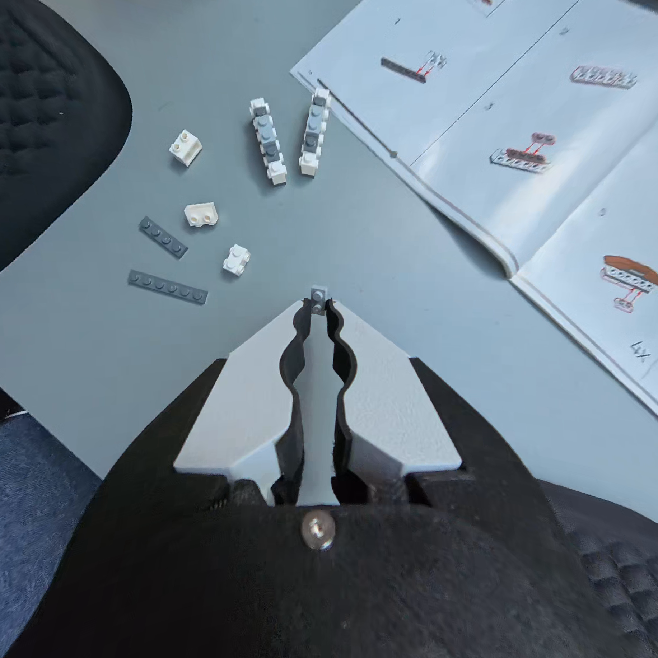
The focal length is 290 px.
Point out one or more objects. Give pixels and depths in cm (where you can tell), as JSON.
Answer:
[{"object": "small grey two-stud plate", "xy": [317, 299]}, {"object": "open instruction booklet", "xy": [537, 133], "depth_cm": 18.2}, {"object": "grey table", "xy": [351, 215], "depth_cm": 18.4}, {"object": "black padded seat", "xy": [35, 113], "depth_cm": 16.1}]

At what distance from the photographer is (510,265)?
176mm

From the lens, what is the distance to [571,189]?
6.98 inches

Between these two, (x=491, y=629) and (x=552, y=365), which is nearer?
(x=491, y=629)

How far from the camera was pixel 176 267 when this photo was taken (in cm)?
17.8

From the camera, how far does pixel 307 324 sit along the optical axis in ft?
0.41

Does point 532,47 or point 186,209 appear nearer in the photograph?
point 186,209

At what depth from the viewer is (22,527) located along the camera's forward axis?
16.5 cm

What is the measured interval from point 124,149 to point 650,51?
1.073 ft

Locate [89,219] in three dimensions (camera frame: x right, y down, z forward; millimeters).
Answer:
(-150, -68, 177)

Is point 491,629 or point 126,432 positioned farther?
point 126,432

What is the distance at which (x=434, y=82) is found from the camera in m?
0.19

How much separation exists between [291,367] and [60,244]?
18.3cm

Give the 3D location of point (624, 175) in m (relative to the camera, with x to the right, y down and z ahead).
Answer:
(0.189, -0.098, 0.190)

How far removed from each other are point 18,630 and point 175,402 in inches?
7.60

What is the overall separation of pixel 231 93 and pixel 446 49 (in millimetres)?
142

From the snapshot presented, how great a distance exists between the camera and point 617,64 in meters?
0.18

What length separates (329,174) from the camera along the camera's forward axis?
18.4cm
